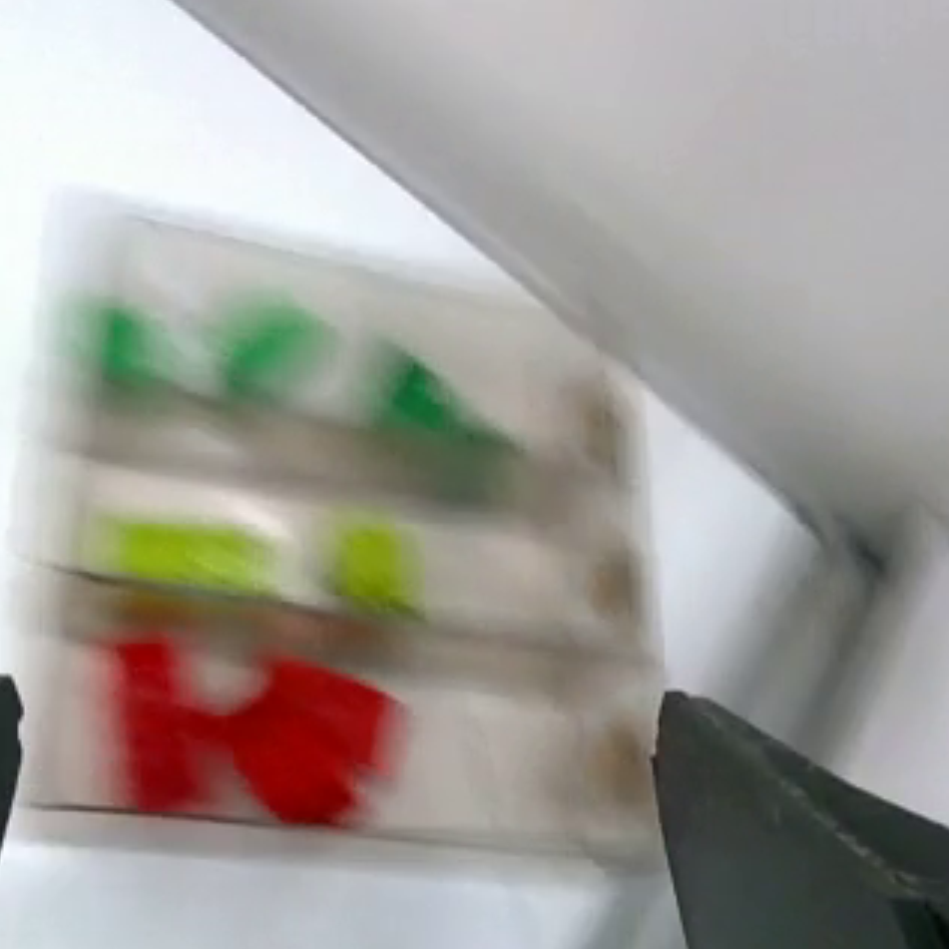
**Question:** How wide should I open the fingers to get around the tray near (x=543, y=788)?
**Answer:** 9.8 inches

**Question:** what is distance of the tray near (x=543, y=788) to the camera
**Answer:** 19.0 inches

